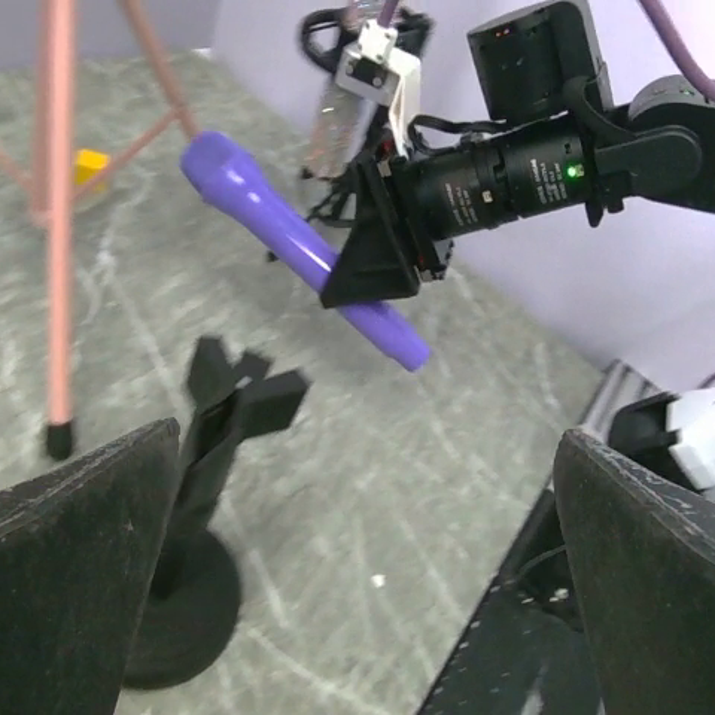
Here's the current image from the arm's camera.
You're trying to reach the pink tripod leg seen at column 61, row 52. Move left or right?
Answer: left
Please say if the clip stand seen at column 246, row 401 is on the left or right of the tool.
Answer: left
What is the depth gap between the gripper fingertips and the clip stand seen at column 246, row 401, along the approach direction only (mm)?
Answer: roughly 64 millimetres
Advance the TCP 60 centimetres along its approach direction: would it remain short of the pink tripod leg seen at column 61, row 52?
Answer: no
